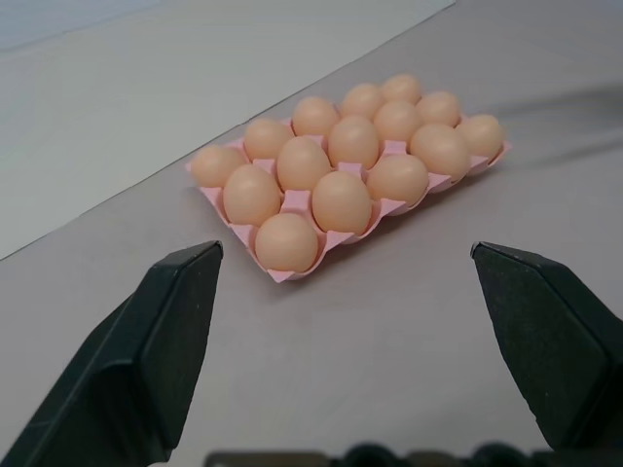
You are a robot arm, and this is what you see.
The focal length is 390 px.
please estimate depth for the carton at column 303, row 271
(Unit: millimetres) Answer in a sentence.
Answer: The camera is separated from the carton at column 303, row 271 by 233 millimetres.
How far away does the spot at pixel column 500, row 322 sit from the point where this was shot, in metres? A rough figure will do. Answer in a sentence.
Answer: Looking through the camera, the spot at pixel column 500, row 322 is about 0.09 metres away.
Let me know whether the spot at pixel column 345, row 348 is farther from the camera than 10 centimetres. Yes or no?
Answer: yes
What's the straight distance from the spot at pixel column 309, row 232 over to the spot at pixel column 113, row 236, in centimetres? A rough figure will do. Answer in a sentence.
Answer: The real-world distance between the spot at pixel column 309, row 232 and the spot at pixel column 113, row 236 is approximately 14 centimetres.
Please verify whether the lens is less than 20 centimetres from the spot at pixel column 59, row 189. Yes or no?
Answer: no
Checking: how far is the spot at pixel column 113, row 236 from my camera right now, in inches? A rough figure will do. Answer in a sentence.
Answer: From where the picture was taken, the spot at pixel column 113, row 236 is about 11 inches away.
